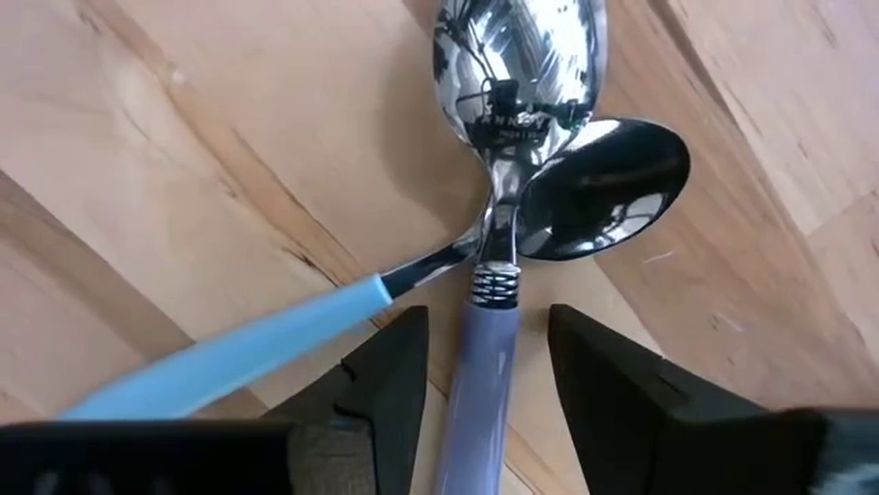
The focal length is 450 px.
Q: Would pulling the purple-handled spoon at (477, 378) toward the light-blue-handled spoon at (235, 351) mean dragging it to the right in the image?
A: no
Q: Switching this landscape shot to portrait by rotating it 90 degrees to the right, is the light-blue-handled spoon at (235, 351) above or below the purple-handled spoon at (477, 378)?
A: above
